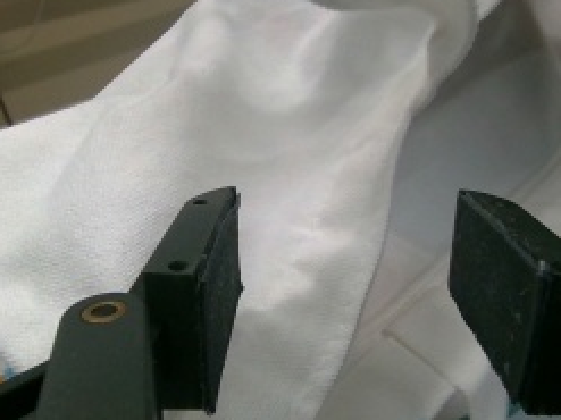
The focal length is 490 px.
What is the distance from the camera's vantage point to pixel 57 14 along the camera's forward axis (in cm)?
136.5

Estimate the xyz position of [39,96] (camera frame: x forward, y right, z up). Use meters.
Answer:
(1.427, -0.683, 0.323)

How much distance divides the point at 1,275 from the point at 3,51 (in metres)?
1.455

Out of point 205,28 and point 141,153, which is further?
point 205,28

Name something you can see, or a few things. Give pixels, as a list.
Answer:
- white tote bag [294, 164]

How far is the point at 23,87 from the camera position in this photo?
139.1 centimetres

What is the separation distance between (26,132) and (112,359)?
0.408 ft

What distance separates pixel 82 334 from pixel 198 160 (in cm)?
8.8

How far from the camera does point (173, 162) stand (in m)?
0.142

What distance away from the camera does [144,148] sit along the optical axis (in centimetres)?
14.2

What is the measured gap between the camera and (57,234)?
0.117 meters

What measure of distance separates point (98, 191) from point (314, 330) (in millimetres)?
68

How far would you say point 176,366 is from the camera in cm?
7.6

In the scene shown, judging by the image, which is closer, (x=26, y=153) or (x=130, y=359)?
(x=130, y=359)

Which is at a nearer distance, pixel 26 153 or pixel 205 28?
pixel 26 153

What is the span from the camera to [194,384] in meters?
0.077

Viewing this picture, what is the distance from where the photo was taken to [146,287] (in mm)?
74

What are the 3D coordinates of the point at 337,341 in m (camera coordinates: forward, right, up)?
(0.110, 0.013, -0.030)
